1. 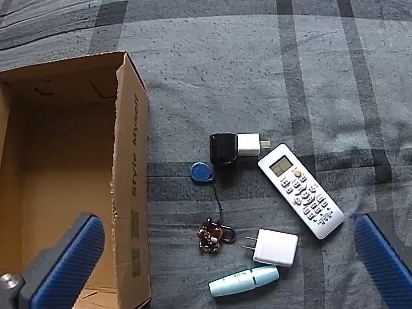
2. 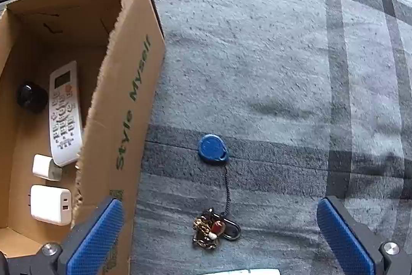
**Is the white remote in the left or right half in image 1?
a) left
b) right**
b

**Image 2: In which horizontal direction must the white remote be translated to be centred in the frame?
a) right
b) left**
a

